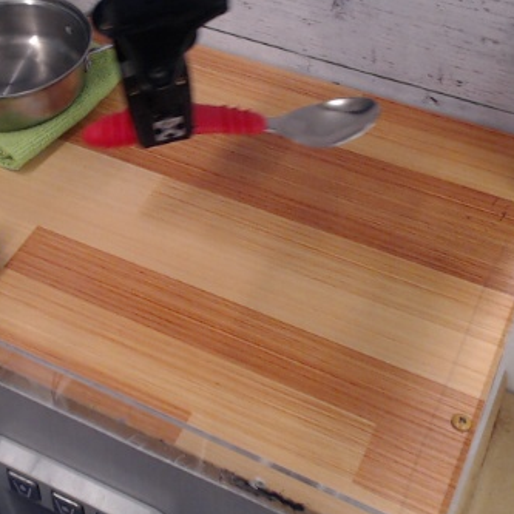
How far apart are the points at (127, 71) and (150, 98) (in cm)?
1.5
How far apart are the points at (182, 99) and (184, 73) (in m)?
0.014
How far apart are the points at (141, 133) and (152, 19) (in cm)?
5.4
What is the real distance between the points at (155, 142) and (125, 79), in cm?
4.7
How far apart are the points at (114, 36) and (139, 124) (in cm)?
4.4
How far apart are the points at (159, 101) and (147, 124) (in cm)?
3.8
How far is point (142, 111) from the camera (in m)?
0.394
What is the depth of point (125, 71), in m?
0.385
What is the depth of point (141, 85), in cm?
38.4
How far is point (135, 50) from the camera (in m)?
0.369
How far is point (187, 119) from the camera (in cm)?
41.3
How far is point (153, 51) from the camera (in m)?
0.367
